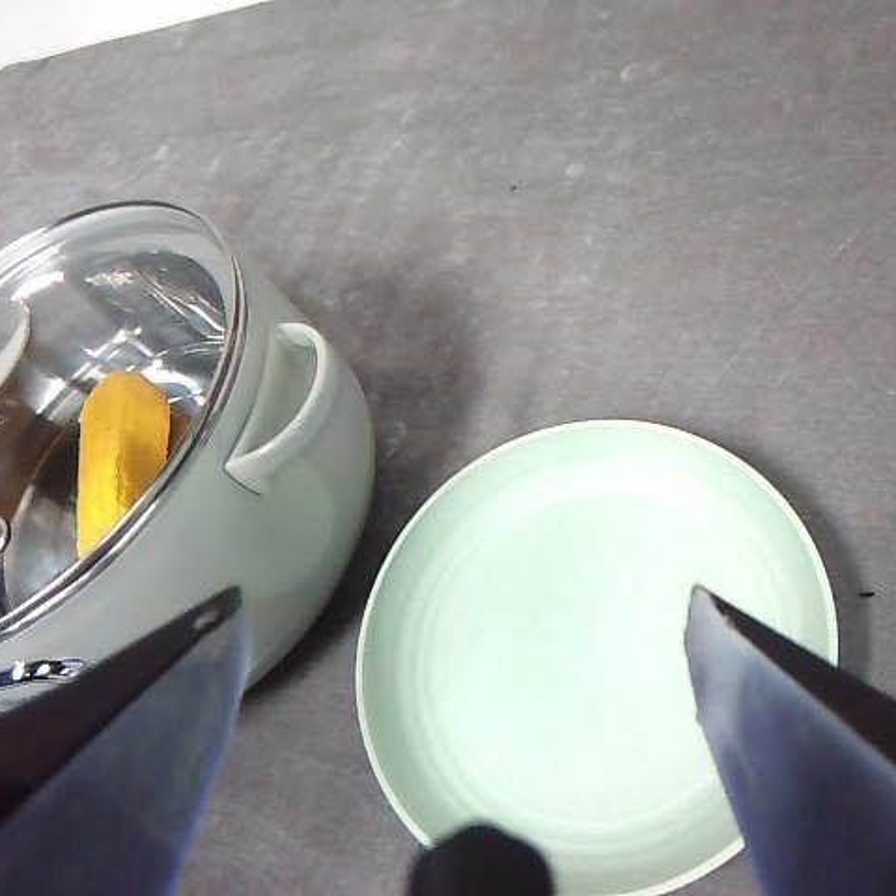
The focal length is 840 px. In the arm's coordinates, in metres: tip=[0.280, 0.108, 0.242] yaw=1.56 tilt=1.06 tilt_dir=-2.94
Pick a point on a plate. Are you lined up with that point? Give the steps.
Plate: pixel (525, 695)
Spot straight below the gripper: (676, 872)
Error right in the image ~ -0.055 m
Error up in the image ~ 0.073 m
Image right, in the arm's axes = (cos(yaw), sin(yaw)) = (cos(1.56), sin(1.56)) = (0.011, 1.000)
Image up, in the arm's axes = (-sin(yaw), cos(yaw)) = (-1.000, 0.011)
Move = error right * image right + error up * image up = -0.055 * (0.011, 1.000) + 0.073 * (-1.000, 0.011) = (-0.074, -0.054) m
New position = tip + move = (0.280, 0.108) + (-0.074, -0.054) = (0.206, 0.054) m
Distance to move = sqrt((-0.074)**2 + (-0.054)**2) = 0.092 m
Lined up (within 0.02 m)? 0.092 >= 0.02, so no
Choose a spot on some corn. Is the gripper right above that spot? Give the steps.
Corn: pixel (124, 415)
Spot straight below the gripper: (676, 872)
Error right in the image ~ -0.243 m
Error up in the image ~ 0.219 m
Image right, in the arm's axes = (cos(yaw), sin(yaw)) = (cos(1.56), sin(1.56)) = (0.011, 1.000)
Image up, in the arm's axes = (-sin(yaw), cos(yaw)) = (-1.000, 0.011)
Move = error right * image right + error up * image up = -0.243 * (0.011, 1.000) + 0.219 * (-1.000, 0.011) = (-0.222, -0.241) m
New position = tip + move = (0.280, 0.108) + (-0.222, -0.241) = (0.058, -0.133) m
Distance to move = sqrt((-0.222)**2 + (-0.241)**2) = 0.328 m
Lined up (within 0.02 m)? 0.328 >= 0.02, so no
